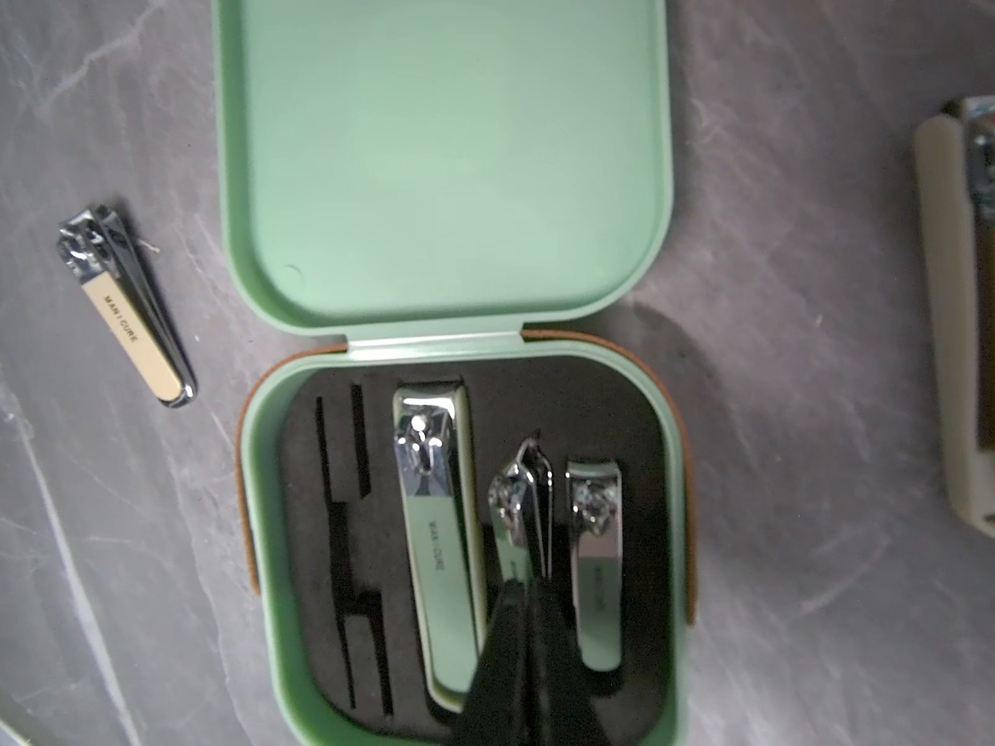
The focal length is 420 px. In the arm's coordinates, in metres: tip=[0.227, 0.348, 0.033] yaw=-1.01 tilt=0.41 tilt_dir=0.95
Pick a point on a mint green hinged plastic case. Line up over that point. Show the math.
Mint green hinged plastic case: at (263, 517)
Going straight down, the gripper lands at: (511, 581)
Error right in the picture ≈ -0.070 m
Error up in the picture ≈ 0.010 m
Picture right, in the arm's axes = (cos(yaw), sin(yaw)) = (cos(-1.01), sin(-1.01)) = (0.532, -0.847)
Picture up, in the arm's axes = (-sin(yaw), cos(yaw)) = (0.847, 0.532)
Move = error right × picture right + error up × picture up = -0.070 × (0.532, -0.847) + 0.010 × (0.847, 0.532) = (-0.029, 0.065) m
New position = tip + move = (0.227, 0.348) + (-0.029, 0.065) = (0.198, 0.413) m
Distance to move = √((-0.029)² + 0.065²) = 0.071 m
Lined up already (within 0.02 m)? 0.071 ≥ 0.02, so no
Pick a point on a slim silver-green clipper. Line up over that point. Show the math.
Slim silver-green clipper: at (514, 506)
Going straight down, the gripper lands at: (511, 581)
Error right in the picture ≈ 0.001 m
Error up in the picture ≈ 0.019 m
Picture right, in the arm's axes = (cos(yaw), sin(yaw)) = (cos(-1.01), sin(-1.01)) = (0.532, -0.847)
Picture up, in the arm's axes = (-sin(yaw), cos(yaw)) = (0.847, 0.532)
Move = error right × picture right + error up × picture up = 0.001 × (0.532, -0.847) + 0.019 × (0.847, 0.532) = (0.017, 0.009) m
New position = tip + move = (0.227, 0.348) + (0.017, 0.009) = (0.244, 0.357) m
Distance to move = √(0.017² + 0.009²) = 0.019 m
Lined up already (within 0.02 m)? 0.019 < 0.02, so yes
